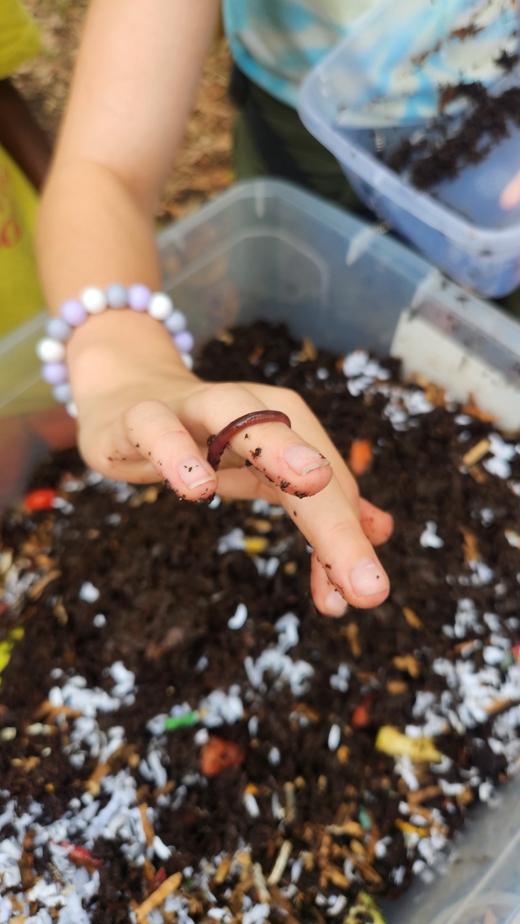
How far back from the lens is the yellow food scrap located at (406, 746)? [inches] ~14.3 inches.
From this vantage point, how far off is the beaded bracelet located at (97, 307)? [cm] ~36.2 centimeters.
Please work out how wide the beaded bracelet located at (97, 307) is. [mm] ~65 millimeters.
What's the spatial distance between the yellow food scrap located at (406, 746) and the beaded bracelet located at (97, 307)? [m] ~0.236 meters.
